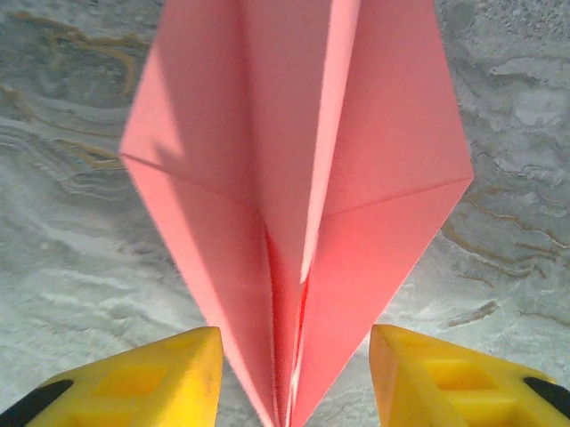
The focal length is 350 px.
For a student exercise: find the displacement, in the gripper frame, from the fingertips to the salmon-pink paper plane at column 296, row 155. Answer: 0 millimetres to the right, 44 millimetres up, 27 millimetres forward
